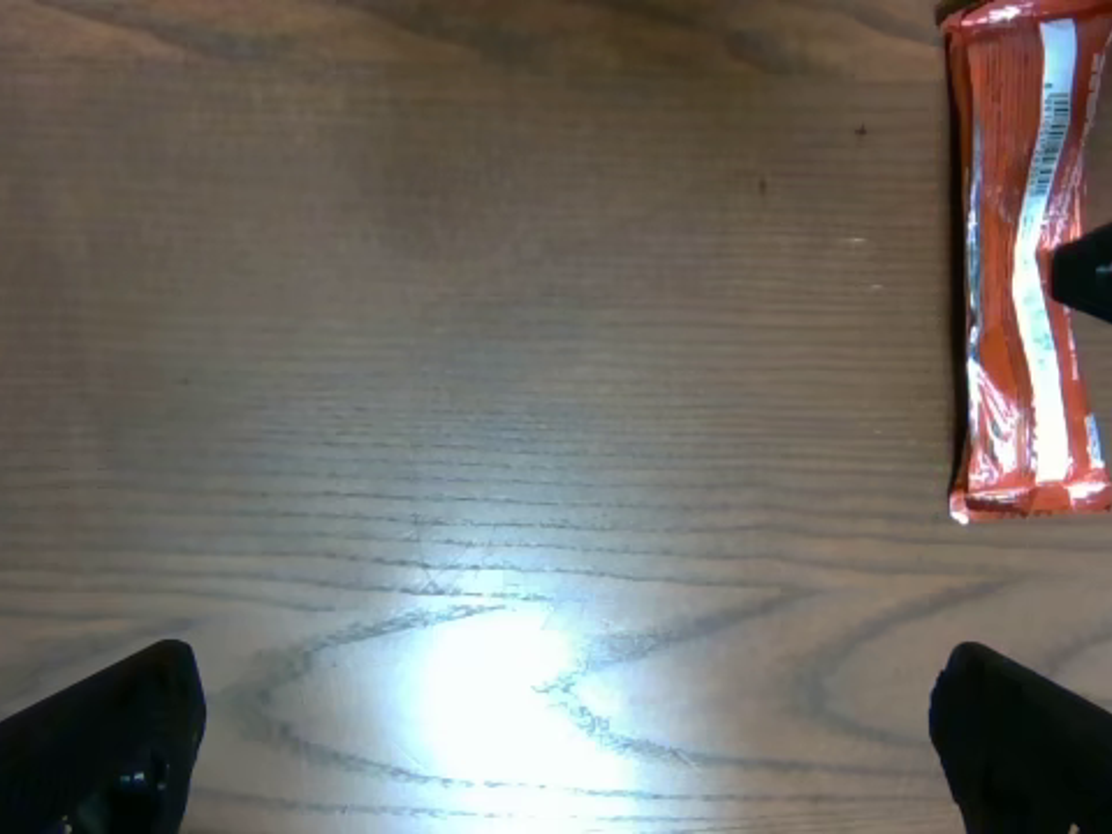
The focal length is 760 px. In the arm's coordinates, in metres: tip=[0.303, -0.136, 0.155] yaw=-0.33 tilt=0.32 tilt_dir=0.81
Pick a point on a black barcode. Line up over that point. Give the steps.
Black barcode: at (1055, 100)
Where the gripper would land: (497, 435)
Error right in the picture ≈ 0.190 m
Error up in the picture ≈ 0.114 m
Picture right, in the arm's axes = (cos(yaw), sin(yaw)) = (cos(-0.33), sin(-0.33)) = (0.946, -0.324)
Picture up, in the arm's axes = (-sin(yaw), cos(yaw)) = (0.324, 0.946)
Move = error right · picture right + error up · picture up = 0.190 · (0.946, -0.324) + 0.114 · (0.324, 0.946) = (0.217, 0.046) m
Target = tip + move = (0.303, -0.136) + (0.217, 0.046) = (0.520, -0.090) m
Length of the move = √(0.217² + 0.046²) = 0.222 m
Already lined up (within 0.02 m)? 0.222 ≥ 0.02, so no
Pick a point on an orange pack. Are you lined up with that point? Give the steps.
Orange pack: at (1029, 45)
Where the gripper would land: (497, 435)
Error right in the picture ≈ 0.178 m
Error up in the picture ≈ 0.132 m
Picture right, in the arm's axes = (cos(yaw), sin(yaw)) = (cos(-0.33), sin(-0.33)) = (0.946, -0.324)
Picture up, in the arm's axes = (-sin(yaw), cos(yaw)) = (0.324, 0.946)
Move = error right · picture right + error up · picture up = 0.178 · (0.946, -0.324) + 0.132 · (0.324, 0.946) = (0.211, 0.067) m
Target = tip + move = (0.303, -0.136) + (0.211, 0.067) = (0.514, -0.069) m
Length of the move = √(0.211² + 0.067²) = 0.221 m
Lined up (within 0.02 m)? 0.221 ≥ 0.02, so no
